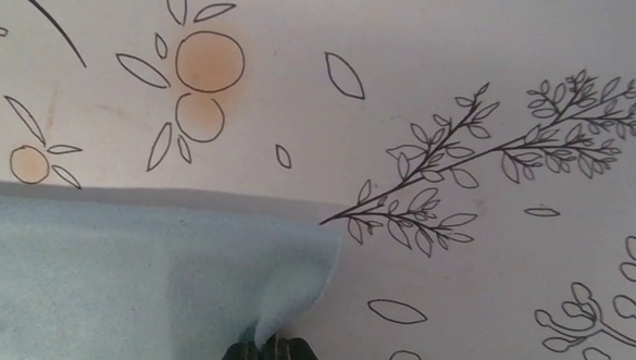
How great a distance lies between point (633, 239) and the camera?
0.088 m

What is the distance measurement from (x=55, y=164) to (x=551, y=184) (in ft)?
0.304

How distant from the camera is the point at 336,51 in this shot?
83 mm

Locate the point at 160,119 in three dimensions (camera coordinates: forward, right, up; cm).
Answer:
(8.5, -3.0, 1.1)

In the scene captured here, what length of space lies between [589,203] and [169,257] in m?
0.077

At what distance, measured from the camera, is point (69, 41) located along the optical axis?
0.273ft

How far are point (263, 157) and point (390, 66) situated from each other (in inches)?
1.07

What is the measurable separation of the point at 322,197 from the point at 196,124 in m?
0.027

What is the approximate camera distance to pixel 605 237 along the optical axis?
8.8 centimetres

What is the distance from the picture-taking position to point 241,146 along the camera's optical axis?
86mm

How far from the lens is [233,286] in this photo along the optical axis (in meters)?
0.089

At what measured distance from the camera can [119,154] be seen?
0.087 m

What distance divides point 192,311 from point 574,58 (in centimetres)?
8.2

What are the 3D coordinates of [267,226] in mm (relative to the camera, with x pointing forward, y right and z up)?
(88, -10, -9)

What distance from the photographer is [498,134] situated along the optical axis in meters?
0.085

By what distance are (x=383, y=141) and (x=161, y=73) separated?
42 millimetres

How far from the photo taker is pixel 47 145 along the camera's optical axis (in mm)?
87

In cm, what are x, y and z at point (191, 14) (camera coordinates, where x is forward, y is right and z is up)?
(8.2, -2.3, 2.9)
